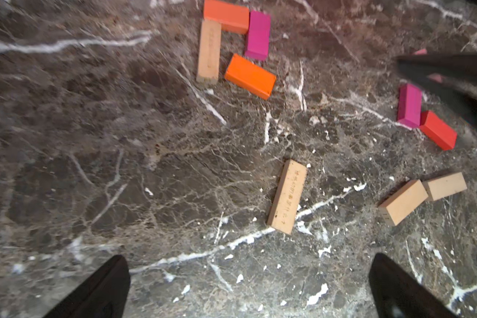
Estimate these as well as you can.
1. Which is closer to the gripper's fingertips, the magenta block at 258,28 or the tan block at 283,212? Answer in JSON.
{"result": "tan block"}
2. In gripper-forward terms, how far away is the orange block at 246,74 from the tips in metres? Answer in JSON.
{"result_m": 0.238}
3. by how far is the orange block at 246,74 above or below the gripper axis in the wrist cam image
In metres, please. Answer in JSON. Positive means up.
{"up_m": 0.004}
